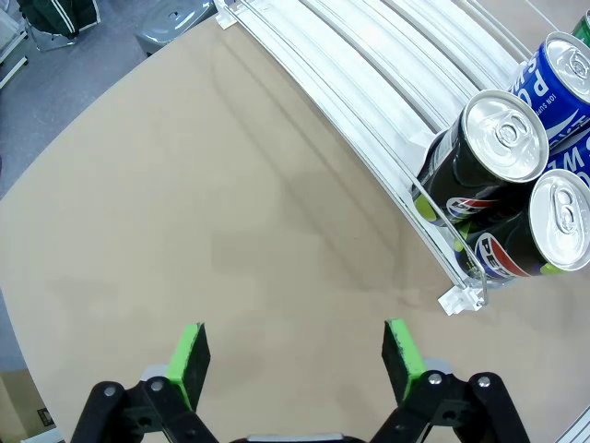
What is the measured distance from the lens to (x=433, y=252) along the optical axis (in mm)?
249

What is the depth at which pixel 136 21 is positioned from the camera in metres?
1.469

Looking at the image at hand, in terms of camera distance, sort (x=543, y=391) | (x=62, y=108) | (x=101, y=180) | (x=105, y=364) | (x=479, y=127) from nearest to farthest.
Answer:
(x=479, y=127), (x=543, y=391), (x=105, y=364), (x=101, y=180), (x=62, y=108)

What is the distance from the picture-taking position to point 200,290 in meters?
0.267

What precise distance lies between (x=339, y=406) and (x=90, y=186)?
1.041 ft

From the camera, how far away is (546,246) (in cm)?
12.4

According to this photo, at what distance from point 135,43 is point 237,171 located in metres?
1.670

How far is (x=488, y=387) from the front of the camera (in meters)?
0.082

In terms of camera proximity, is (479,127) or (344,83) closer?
(479,127)

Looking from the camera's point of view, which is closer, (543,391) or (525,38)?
(543,391)

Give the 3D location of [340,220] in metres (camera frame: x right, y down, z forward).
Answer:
(0.035, -0.003, 0.264)

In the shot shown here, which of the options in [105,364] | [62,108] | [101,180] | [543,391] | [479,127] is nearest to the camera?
[479,127]

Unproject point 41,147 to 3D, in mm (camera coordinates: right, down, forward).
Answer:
(-1380, -415, 1387)

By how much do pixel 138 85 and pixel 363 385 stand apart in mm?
370

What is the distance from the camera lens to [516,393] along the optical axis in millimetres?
218

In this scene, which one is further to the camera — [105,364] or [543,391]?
[105,364]

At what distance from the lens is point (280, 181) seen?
0.905ft

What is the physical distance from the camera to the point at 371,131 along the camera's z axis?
0.866ft

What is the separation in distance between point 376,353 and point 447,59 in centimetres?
27.7

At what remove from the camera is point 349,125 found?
0.270 m

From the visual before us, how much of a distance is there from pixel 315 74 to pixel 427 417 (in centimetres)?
28.2

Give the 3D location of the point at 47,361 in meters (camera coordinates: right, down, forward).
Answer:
(-0.277, 0.153, 0.272)

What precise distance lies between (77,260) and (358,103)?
1.024 ft
